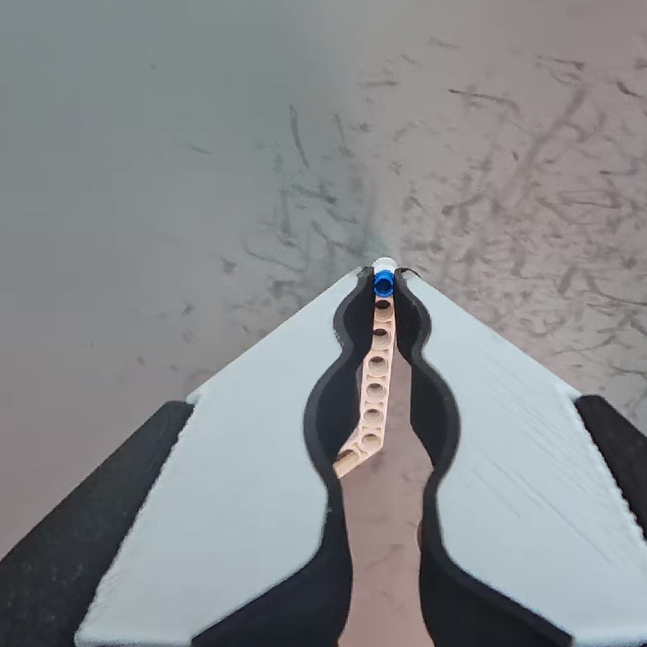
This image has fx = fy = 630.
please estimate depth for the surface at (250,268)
About 16.9cm.
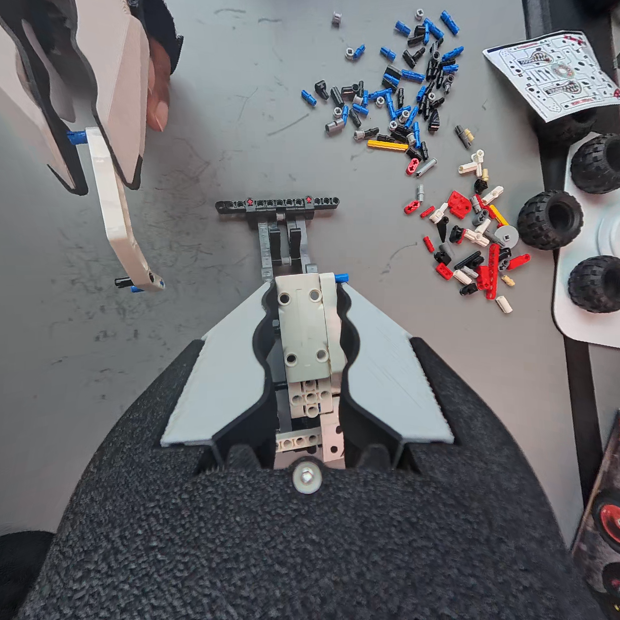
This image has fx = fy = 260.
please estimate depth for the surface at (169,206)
About 21.5cm.
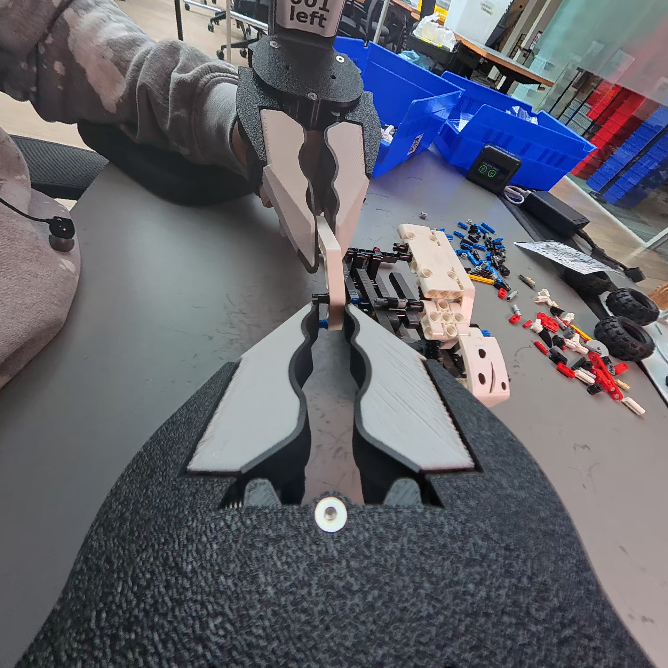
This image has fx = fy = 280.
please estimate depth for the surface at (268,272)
About 25.0cm.
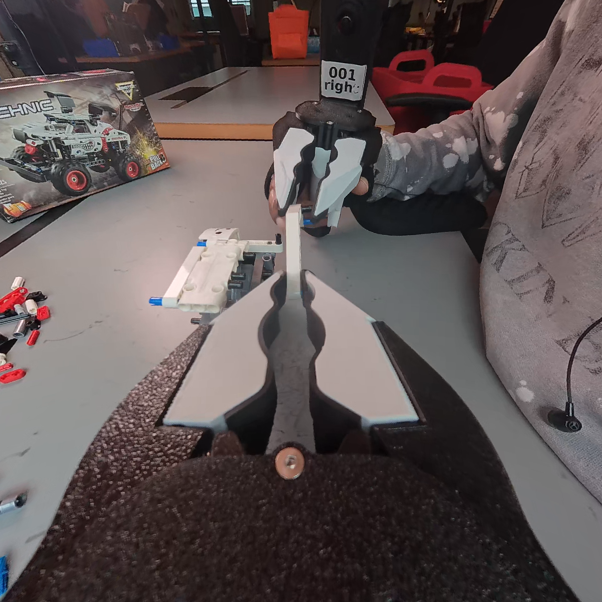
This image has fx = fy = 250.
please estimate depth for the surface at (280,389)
About 19.7cm.
